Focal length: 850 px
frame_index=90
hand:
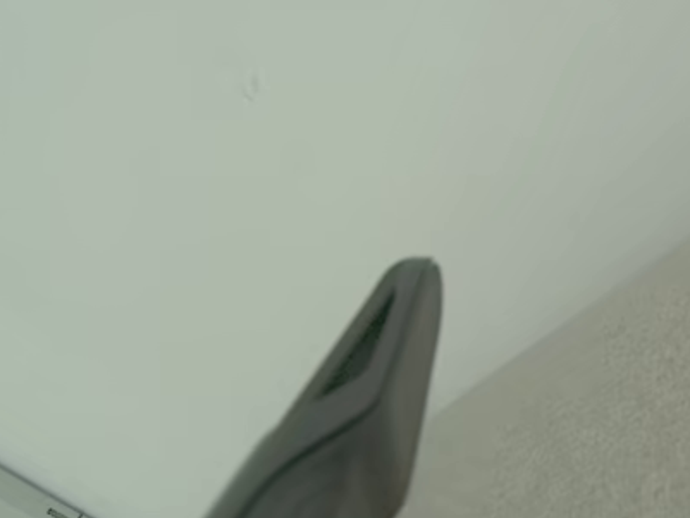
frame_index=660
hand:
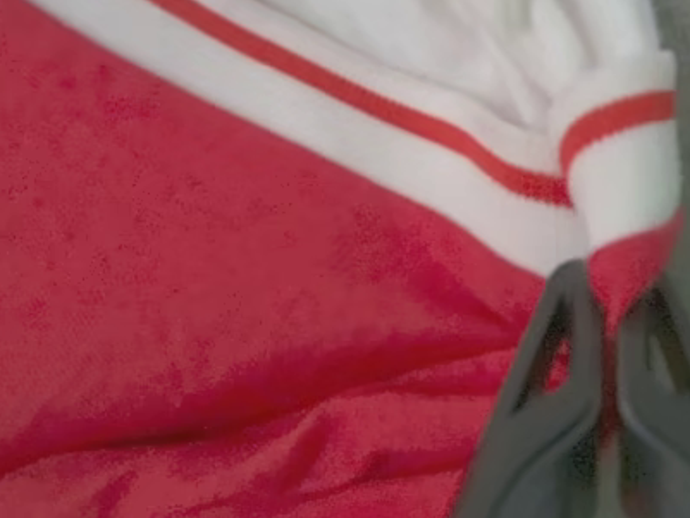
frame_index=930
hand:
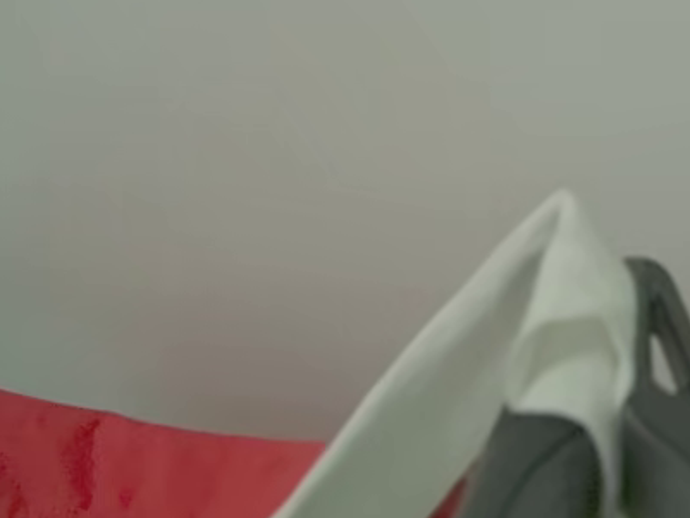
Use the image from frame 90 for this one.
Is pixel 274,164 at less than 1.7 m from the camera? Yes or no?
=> Yes.
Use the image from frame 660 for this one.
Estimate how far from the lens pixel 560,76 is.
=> Close to 0.126 m.
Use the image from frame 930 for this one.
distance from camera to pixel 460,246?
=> 0.347 m or so.
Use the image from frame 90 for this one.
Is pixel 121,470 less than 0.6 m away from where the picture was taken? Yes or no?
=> No.
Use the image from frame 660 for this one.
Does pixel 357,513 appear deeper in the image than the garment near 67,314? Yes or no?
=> No.
